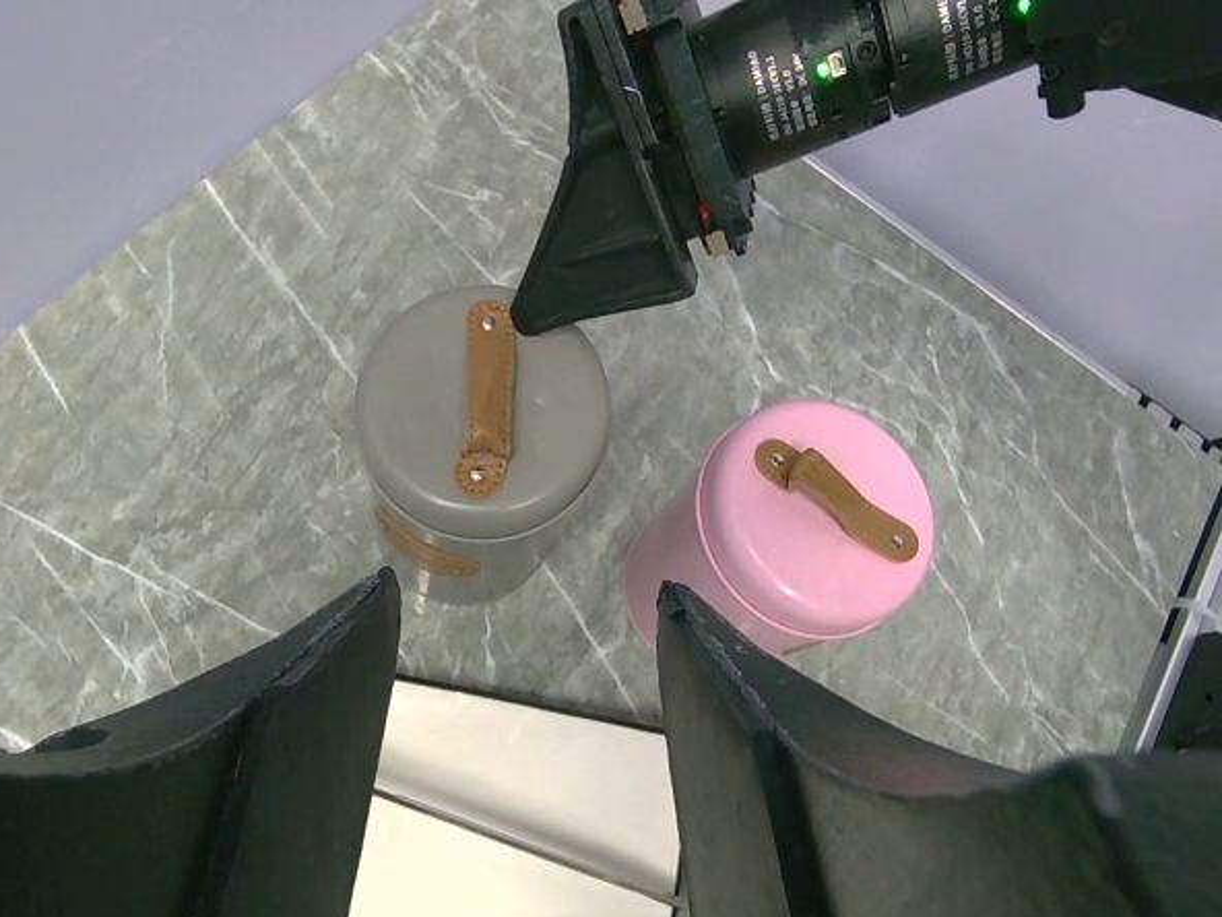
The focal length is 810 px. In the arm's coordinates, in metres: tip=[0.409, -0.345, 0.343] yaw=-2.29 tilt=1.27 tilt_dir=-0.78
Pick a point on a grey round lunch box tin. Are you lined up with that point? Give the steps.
Grey round lunch box tin: pixel (463, 546)
Spot straight below the gripper: (447, 746)
Error right in the picture ~ -0.004 m
Error up in the picture ~ 0.068 m
Picture right, in the arm's axes = (cos(yaw), sin(yaw)) = (cos(-2.29), sin(-2.29)) = (-0.659, -0.752)
Picture up, in the arm's axes = (-sin(yaw), cos(yaw)) = (0.752, -0.659)
Move = error right * picture right + error up * picture up = -0.004 * (-0.659, -0.752) + 0.068 * (0.752, -0.659) = (0.054, -0.042) m
Goal = tip + move = (0.409, -0.345) + (0.054, -0.042) = (0.463, -0.387) m
Distance to move = sqrt(0.054**2 + (-0.042)**2) = 0.068 m
Lined up (within 0.02 m)? 0.068 >= 0.02, so no
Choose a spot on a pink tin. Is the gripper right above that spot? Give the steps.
Pink tin: pixel (770, 552)
Spot straight below the gripper: (447, 746)
Error right in the picture ~ 0.124 m
Error up in the picture ~ 0.068 m
Picture right, in the arm's axes = (cos(yaw), sin(yaw)) = (cos(-2.29), sin(-2.29)) = (-0.659, -0.752)
Picture up, in the arm's axes = (-sin(yaw), cos(yaw)) = (0.752, -0.659)
Move = error right * picture right + error up * picture up = 0.124 * (-0.659, -0.752) + 0.068 * (0.752, -0.659) = (-0.031, -0.138) m
Goal = tip + move = (0.409, -0.345) + (-0.031, -0.138) = (0.378, -0.483) m
Distance to move = sqrt((-0.031)**2 + (-0.138)**2) = 0.141 m
Lined up (within 0.02 m)? 0.141 >= 0.02, so no
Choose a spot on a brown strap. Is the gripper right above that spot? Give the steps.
Brown strap: pixel (793, 469)
Spot straight below the gripper: (447, 746)
Error right in the picture ~ 0.131 m
Error up in the picture ~ 0.101 m
Picture right, in the arm's axes = (cos(yaw), sin(yaw)) = (cos(-2.29), sin(-2.29)) = (-0.659, -0.752)
Picture up, in the arm's axes = (-sin(yaw), cos(yaw)) = (0.752, -0.659)
Move = error right * picture right + error up * picture up = 0.131 * (-0.659, -0.752) + 0.101 * (0.752, -0.659) = (-0.010, -0.165) m
Goal = tip + move = (0.409, -0.345) + (-0.010, -0.165) = (0.399, -0.510) m
Distance to move = sqrt((-0.010)**2 + (-0.165)**2) = 0.165 m
Lined up (within 0.02 m)? 0.165 >= 0.02, so no
